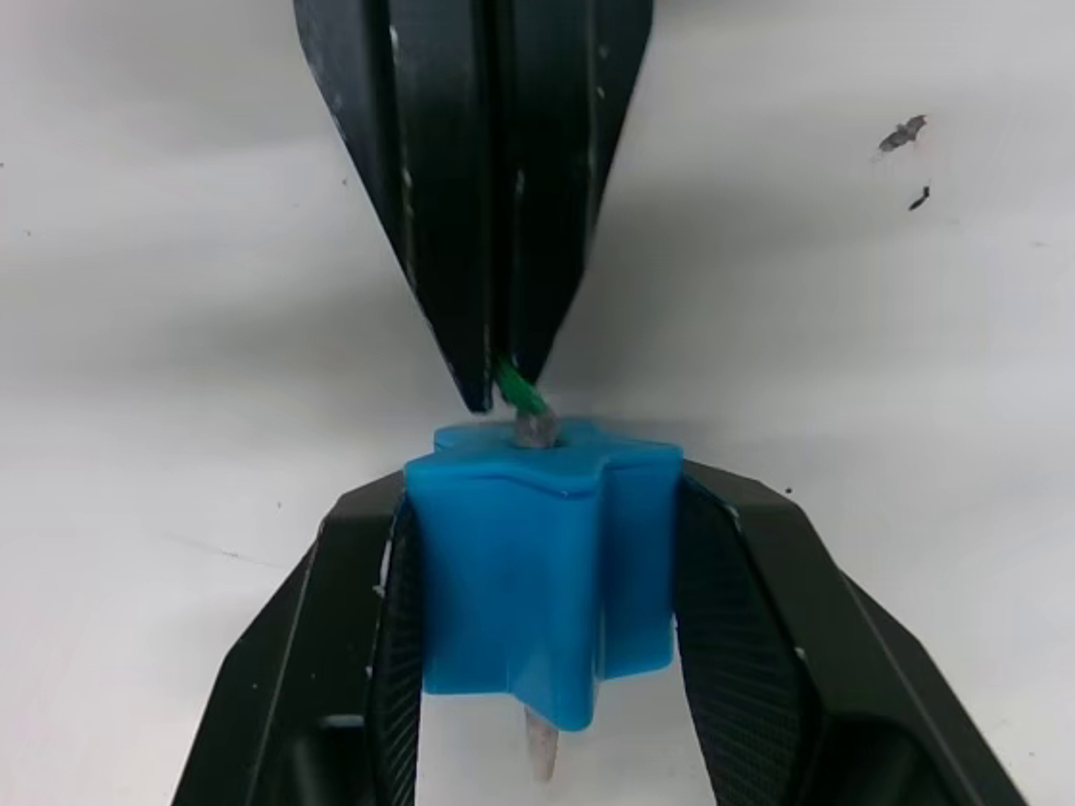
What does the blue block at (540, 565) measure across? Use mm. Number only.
28
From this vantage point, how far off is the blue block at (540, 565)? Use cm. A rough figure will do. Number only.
8
